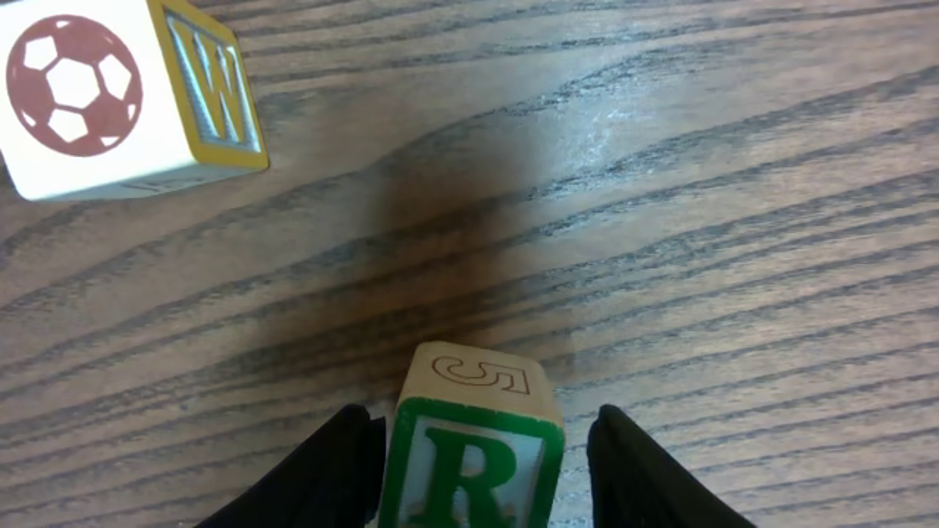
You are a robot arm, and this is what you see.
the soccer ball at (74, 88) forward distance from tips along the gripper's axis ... 0.8 centimeters.
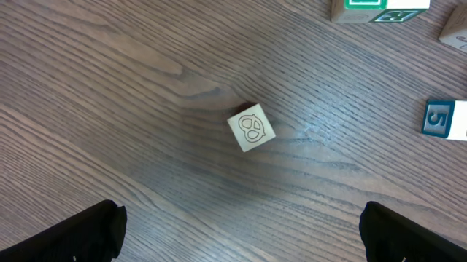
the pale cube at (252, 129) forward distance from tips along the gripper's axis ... 10.0 centimeters.
